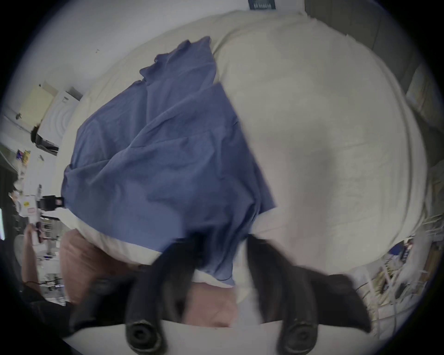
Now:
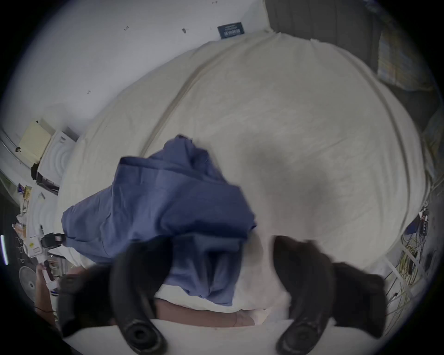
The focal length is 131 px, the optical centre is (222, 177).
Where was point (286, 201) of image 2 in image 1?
[305, 187]
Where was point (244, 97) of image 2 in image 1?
[276, 73]
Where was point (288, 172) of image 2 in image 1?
[311, 159]
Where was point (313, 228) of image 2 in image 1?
[323, 219]
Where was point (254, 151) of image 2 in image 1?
[281, 130]
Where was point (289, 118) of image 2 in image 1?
[319, 107]
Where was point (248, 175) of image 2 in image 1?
[273, 152]
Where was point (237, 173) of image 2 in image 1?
[261, 148]
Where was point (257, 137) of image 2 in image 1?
[286, 117]
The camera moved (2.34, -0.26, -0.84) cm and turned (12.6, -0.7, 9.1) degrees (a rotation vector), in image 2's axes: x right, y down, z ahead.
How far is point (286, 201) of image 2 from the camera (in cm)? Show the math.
Match in image 1: (305, 187)
Lens distortion: too large to triangulate
Depth by eye ≈ 11.7 cm
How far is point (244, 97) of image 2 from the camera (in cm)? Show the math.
Match in image 1: (276, 73)
Lens distortion: too large to triangulate
Depth by eye ≈ 18.3 cm
